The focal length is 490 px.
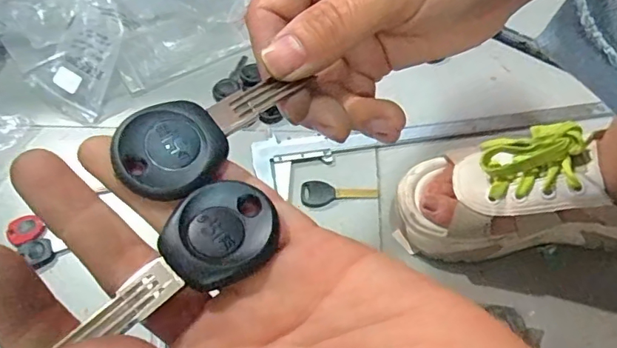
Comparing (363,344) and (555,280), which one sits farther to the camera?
(555,280)

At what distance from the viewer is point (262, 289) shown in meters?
0.132

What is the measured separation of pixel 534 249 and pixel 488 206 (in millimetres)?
89

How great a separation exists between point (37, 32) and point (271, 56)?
1.707 feet

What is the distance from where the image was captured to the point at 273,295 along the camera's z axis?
13.1 cm

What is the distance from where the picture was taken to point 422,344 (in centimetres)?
11.0

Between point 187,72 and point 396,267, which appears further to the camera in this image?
point 187,72

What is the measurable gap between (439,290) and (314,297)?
0.032 meters

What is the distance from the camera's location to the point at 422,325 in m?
0.114

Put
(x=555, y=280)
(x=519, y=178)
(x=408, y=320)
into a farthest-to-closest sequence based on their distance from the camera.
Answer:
1. (x=555, y=280)
2. (x=519, y=178)
3. (x=408, y=320)

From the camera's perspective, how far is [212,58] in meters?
0.581

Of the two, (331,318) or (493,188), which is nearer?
(331,318)

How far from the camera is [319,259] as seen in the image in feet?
0.432

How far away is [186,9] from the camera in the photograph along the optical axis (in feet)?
1.994

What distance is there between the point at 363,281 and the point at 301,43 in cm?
8.1

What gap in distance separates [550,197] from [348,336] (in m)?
0.316

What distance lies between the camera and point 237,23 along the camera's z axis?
593mm

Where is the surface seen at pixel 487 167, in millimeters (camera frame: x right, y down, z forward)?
(149, -5, 409)

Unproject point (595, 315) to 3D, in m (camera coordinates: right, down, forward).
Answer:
(0.244, 0.120, 0.419)

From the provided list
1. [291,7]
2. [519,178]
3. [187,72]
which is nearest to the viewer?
[291,7]

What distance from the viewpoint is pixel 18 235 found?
456mm

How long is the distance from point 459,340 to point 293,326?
41 millimetres

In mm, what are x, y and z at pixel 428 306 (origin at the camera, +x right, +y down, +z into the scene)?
(28, 31, 117)
